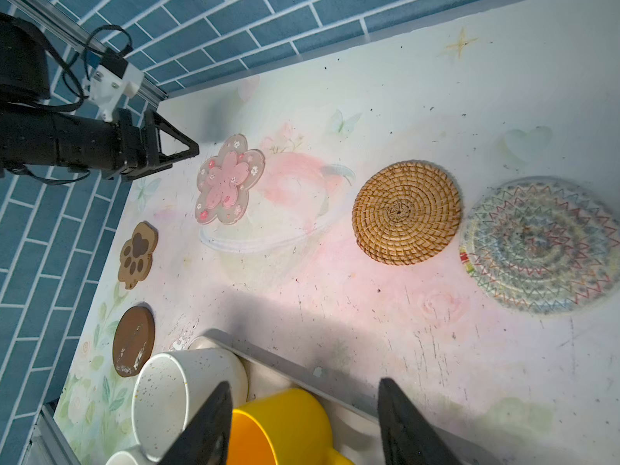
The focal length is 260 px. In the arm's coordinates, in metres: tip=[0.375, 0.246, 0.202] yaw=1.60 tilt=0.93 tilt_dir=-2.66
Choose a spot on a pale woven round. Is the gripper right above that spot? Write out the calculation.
Pale woven round: pixel (545, 245)
Going straight down, the gripper lands at: (400, 362)
Offset right in the picture ≈ 0.125 m
Offset up in the picture ≈ 0.087 m
Picture right, in the arm's axes = (cos(yaw), sin(yaw)) = (cos(1.60), sin(1.60)) = (-0.029, 1.000)
Picture up, in the arm's axes = (-sin(yaw), cos(yaw)) = (-1.000, -0.029)
Move = offset right × picture right + offset up × picture up = 0.125 × (-0.029, 1.000) + 0.087 × (-1.000, -0.029) = (-0.091, 0.122) m
Goal = tip + move = (0.375, 0.246) + (-0.091, 0.122) = (0.284, 0.368) m
Length of the move = √((-0.091)² + 0.122²) = 0.152 m
Lined up (within 0.02 m)? 0.152 ≥ 0.02, so no
